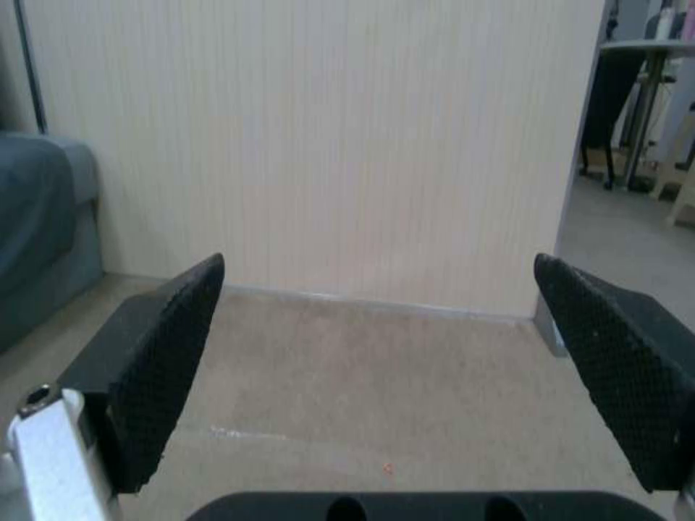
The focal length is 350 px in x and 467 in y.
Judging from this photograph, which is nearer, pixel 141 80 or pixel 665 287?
pixel 141 80

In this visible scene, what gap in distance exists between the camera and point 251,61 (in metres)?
0.82

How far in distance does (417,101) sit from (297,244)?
1.338 feet

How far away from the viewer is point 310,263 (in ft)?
3.17

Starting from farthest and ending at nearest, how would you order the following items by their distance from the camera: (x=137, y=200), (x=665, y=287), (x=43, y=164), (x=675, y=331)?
(x=665, y=287) → (x=137, y=200) → (x=43, y=164) → (x=675, y=331)

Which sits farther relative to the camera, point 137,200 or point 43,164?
point 137,200

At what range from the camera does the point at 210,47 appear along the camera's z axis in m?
0.82

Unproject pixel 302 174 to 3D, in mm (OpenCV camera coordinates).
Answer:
(-117, -159, 897)

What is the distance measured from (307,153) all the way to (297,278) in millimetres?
263

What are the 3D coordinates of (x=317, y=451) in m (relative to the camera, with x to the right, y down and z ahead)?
(-0.052, 0.243, 0.590)

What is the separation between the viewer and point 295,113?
33.62 inches

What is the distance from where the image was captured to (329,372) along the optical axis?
0.76 metres

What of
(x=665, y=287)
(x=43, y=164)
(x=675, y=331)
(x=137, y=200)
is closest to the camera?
(x=675, y=331)

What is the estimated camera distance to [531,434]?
65.0 cm

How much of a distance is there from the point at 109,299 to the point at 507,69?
1.06m

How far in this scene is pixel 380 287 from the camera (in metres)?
0.98

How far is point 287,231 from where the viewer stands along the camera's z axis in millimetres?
945

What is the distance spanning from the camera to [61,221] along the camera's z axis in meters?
0.81

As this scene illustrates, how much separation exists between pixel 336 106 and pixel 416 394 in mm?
524

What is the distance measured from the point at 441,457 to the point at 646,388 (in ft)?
1.89

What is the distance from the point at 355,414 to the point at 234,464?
0.732 feet

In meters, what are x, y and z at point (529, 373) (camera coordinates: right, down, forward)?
(0.412, 0.197, 0.799)

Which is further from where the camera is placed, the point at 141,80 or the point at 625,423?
the point at 141,80
